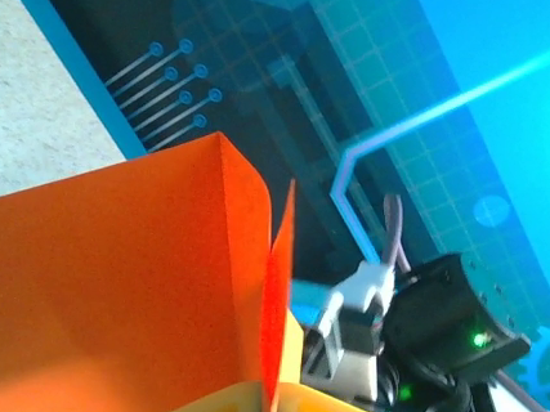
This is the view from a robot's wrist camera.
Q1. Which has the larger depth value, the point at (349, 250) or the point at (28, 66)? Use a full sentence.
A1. Of the point at (349, 250) and the point at (28, 66), the more remote from the camera is the point at (349, 250).

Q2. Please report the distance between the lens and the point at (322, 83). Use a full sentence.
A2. The camera is separated from the point at (322, 83) by 65 centimetres.

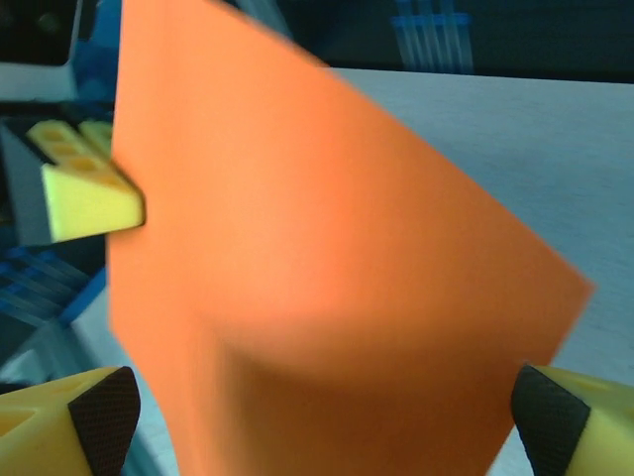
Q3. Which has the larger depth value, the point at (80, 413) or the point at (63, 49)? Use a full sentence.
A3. Of the point at (80, 413) and the point at (63, 49), the more remote from the camera is the point at (63, 49).

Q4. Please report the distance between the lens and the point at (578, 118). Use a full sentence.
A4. The camera is separated from the point at (578, 118) by 48 centimetres.

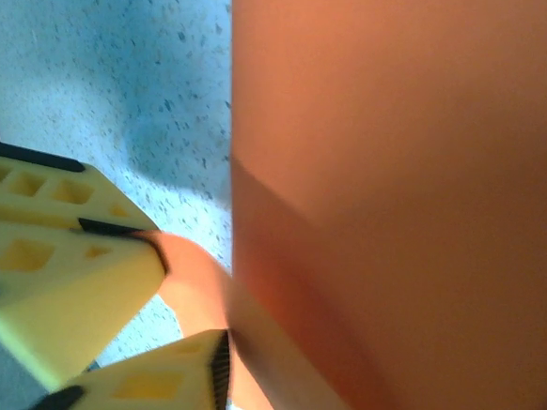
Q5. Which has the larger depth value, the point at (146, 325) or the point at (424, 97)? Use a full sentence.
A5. Of the point at (146, 325) and the point at (424, 97), the more remote from the camera is the point at (146, 325).

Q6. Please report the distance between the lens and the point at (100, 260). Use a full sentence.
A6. The camera is separated from the point at (100, 260) by 9 centimetres.

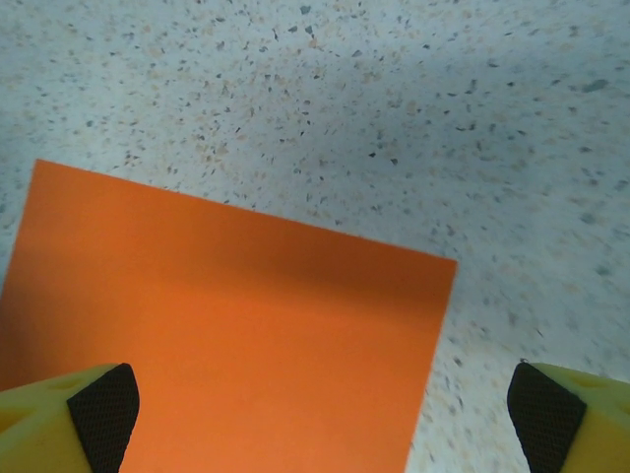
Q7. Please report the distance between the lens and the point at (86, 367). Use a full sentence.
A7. The camera is separated from the point at (86, 367) by 17 centimetres.

